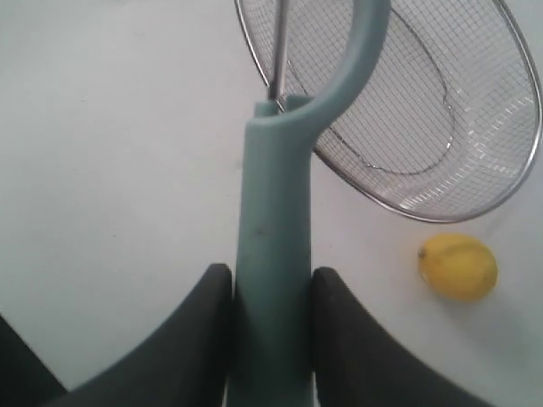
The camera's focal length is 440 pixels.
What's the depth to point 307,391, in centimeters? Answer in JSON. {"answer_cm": 6.5}
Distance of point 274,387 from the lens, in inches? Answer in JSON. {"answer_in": 3.9}
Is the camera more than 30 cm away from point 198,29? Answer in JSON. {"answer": true}
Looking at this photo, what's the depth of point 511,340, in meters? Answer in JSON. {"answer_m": 0.413}
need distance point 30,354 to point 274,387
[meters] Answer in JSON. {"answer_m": 0.317}
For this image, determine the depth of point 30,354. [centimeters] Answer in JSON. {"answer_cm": 34.5}
